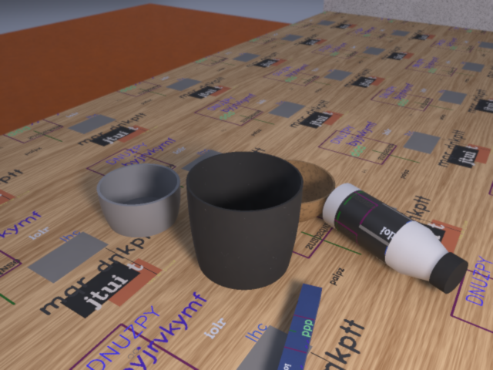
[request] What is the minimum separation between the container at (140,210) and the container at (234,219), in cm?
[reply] 3
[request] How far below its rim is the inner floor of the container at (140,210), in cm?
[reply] 4
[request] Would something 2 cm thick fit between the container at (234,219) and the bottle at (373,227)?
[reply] yes
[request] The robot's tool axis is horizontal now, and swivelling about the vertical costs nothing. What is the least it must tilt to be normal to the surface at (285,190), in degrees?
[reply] 2
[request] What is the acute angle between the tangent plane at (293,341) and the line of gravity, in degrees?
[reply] 90
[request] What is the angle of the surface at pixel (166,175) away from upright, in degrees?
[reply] 2
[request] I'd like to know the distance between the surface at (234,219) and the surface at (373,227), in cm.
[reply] 13
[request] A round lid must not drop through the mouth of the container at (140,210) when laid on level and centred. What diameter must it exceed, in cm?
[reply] 7
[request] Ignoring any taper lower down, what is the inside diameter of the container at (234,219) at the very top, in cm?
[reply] 9
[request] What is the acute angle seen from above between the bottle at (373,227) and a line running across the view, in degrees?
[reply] 54
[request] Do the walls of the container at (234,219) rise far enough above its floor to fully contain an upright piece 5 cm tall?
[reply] yes
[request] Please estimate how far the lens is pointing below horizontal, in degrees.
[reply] 32
